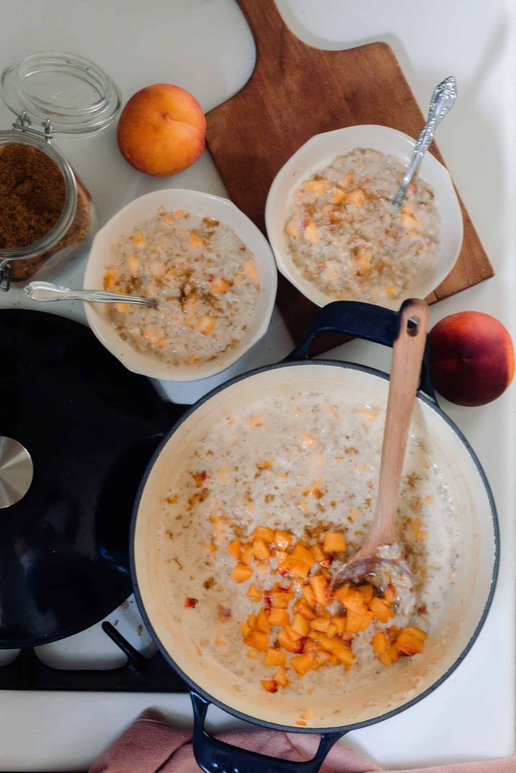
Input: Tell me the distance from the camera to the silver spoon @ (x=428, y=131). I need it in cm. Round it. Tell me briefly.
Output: The camera is 62 cm from the silver spoon @ (x=428, y=131).
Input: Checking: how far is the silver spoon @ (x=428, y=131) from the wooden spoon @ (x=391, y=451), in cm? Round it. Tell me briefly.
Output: Best guess: 24 cm.
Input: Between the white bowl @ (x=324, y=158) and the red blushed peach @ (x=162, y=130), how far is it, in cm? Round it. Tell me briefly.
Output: Straight line: 13 cm.
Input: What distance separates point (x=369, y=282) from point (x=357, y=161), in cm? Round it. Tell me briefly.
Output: They're about 10 cm apart.
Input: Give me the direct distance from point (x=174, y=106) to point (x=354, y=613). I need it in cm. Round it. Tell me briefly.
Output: I'd say 42 cm.
